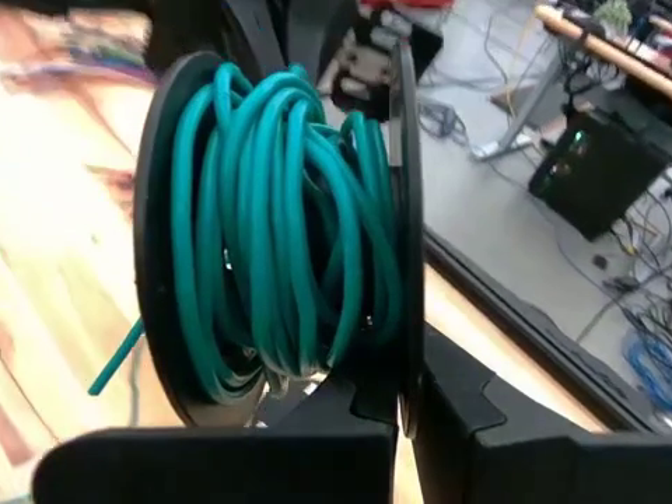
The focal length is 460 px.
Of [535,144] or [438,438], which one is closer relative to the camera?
[438,438]

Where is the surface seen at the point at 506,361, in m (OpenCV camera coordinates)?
(0.155, 0.100, 0.404)

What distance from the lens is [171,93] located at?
9.0 centimetres

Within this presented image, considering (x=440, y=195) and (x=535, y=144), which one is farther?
(x=535, y=144)

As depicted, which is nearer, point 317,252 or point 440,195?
point 317,252

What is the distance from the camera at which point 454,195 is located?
2104 mm

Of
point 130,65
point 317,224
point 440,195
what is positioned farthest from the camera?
point 440,195

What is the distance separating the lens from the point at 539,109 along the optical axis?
263.7cm

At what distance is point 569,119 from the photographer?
2271mm

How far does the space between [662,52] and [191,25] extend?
8.136 feet

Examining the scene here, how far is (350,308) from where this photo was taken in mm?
87

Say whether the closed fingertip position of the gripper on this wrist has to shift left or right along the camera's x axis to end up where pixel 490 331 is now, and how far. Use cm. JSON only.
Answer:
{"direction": "right", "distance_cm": 13.2}

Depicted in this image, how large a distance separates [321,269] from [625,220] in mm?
2750

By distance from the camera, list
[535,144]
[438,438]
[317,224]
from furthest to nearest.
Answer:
[535,144], [317,224], [438,438]

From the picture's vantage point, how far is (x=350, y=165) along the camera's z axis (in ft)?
0.303

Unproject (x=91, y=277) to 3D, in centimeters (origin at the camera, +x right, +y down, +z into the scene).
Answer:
(-17.5, 1.9, 33.3)

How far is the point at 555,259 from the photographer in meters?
1.990

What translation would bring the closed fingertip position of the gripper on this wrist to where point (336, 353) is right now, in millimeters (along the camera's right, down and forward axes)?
(-16, 1, -20)

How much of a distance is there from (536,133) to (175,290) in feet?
10.473

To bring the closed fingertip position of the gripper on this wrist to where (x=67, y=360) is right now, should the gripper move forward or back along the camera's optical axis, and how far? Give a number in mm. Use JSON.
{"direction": "forward", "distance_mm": 178}

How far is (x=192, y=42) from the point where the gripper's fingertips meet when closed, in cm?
13.5

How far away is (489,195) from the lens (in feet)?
7.261

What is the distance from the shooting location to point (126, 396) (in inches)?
11.12

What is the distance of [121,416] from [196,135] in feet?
0.785

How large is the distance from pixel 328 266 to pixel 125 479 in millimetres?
59

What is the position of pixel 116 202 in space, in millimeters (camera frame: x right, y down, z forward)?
(-184, -42, 390)

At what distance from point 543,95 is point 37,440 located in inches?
110.01
